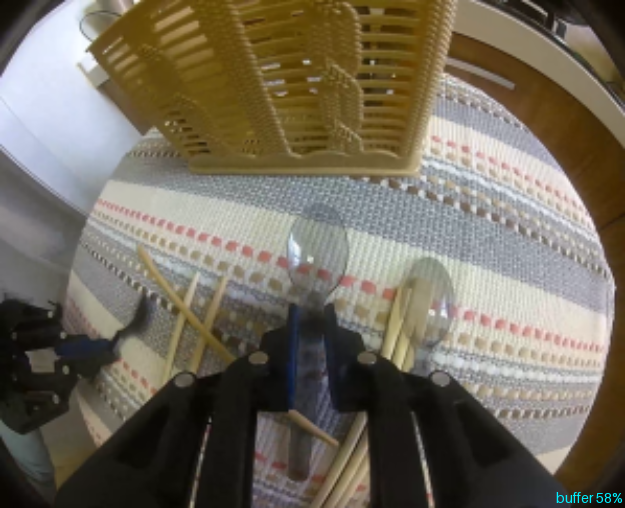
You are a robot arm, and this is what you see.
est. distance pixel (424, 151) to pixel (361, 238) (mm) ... 87
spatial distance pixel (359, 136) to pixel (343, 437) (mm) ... 173
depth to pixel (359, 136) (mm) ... 123
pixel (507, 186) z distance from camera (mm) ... 134
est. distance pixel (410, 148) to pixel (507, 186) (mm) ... 93
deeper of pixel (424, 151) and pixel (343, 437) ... pixel (424, 151)
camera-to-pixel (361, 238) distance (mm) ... 142
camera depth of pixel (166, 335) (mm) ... 143
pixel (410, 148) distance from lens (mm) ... 124
